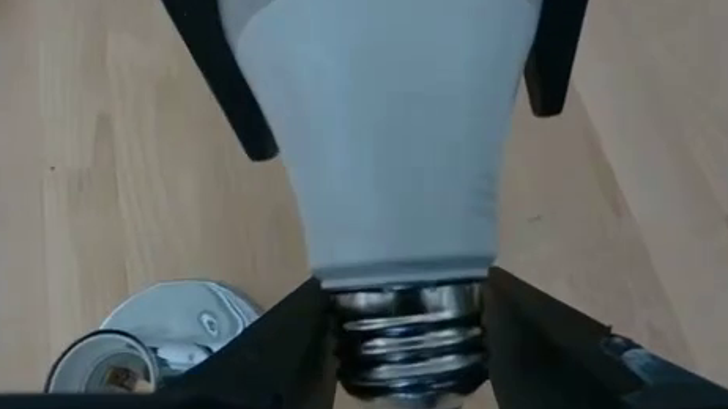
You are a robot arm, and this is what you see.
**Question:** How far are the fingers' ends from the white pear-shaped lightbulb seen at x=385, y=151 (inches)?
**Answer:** Right now, the white pear-shaped lightbulb seen at x=385, y=151 is 1.5 in from the gripper tips.

